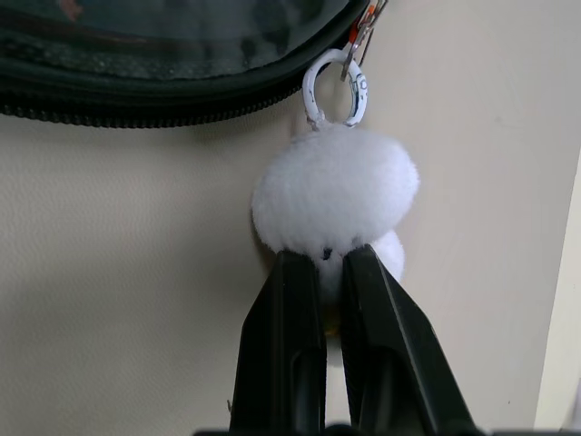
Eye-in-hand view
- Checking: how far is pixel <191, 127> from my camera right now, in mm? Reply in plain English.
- It's about 95 mm away.
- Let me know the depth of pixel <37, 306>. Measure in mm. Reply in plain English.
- 81 mm from the camera.
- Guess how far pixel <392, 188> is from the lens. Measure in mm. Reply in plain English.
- 82 mm or so.
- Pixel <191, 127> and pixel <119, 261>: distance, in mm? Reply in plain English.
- They're about 39 mm apart.
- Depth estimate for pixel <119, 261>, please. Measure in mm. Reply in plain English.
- It's 90 mm away.
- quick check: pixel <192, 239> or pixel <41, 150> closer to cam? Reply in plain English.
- Pixel <41, 150> is closer.
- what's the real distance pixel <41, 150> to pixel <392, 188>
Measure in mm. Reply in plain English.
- It comes to 78 mm.
